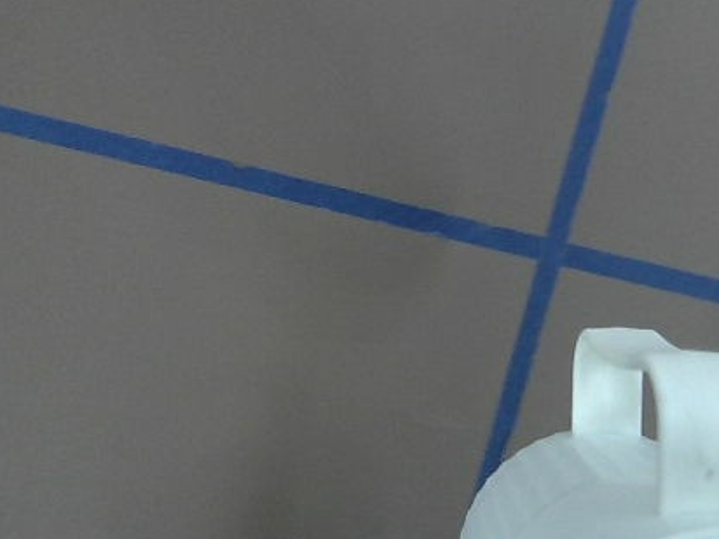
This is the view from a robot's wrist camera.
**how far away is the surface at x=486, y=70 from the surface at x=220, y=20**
~10.9 centimetres

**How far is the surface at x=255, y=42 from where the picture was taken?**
~33.4 centimetres

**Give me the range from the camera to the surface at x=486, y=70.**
~33.5 centimetres

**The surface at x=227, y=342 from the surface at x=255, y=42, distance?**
~12.5 centimetres

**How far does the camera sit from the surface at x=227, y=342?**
~35.1 centimetres

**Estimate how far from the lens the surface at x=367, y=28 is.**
~33.3 centimetres

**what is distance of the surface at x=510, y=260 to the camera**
~34.6 centimetres

